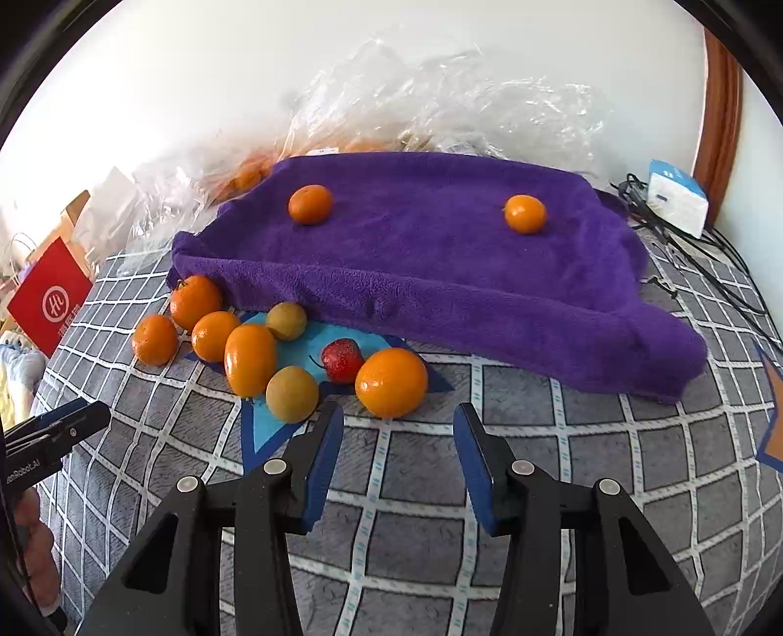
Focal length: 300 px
Question: Give three numbers, x, y, z, in inches: the position of the round orange mandarin relative to the camera, with axes x forward, y left, z up.
Answer: (5.0, 0.1, -0.7)

